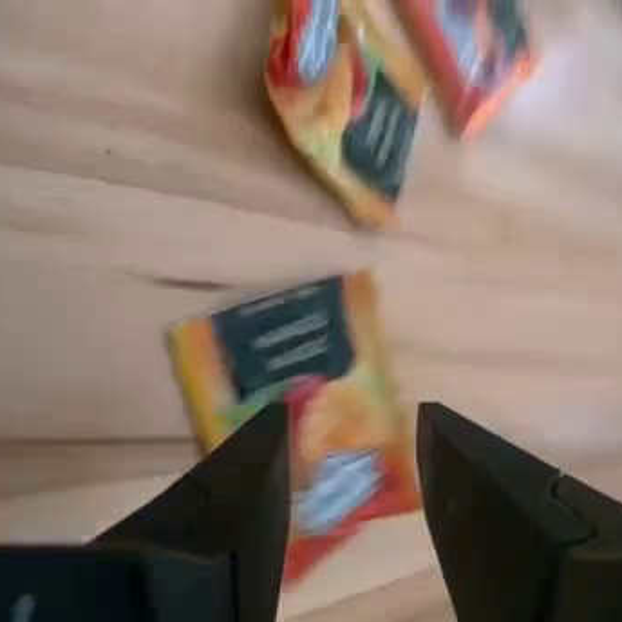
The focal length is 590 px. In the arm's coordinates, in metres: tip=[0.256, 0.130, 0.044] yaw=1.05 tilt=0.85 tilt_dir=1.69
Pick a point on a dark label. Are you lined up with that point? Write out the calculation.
Dark label: pixel (284, 337)
Going straight down, the gripper lands at: (206, 424)
Error right in the image ≈ 0.021 m
Error up in the image ≈ 0.024 m
Image right, in the arm's axes = (cos(yaw), sin(yaw)) = (cos(1.05), sin(1.05)) = (0.498, 0.867)
Image up, in the arm's axes = (-sin(yaw), cos(yaw)) = (-0.867, 0.498)
Move = error right × image right + error up × image up = 0.021 × (0.498, 0.867) + 0.024 × (-0.867, 0.498) = (-0.010, 0.030) m
Target = tip + move = (0.256, 0.130) + (-0.010, 0.030) = (0.246, 0.160) m
Length of the move = √((-0.010)² + 0.030²) = 0.032 m
Lined up (within 0.02 m)? 0.032 ≥ 0.02, so no
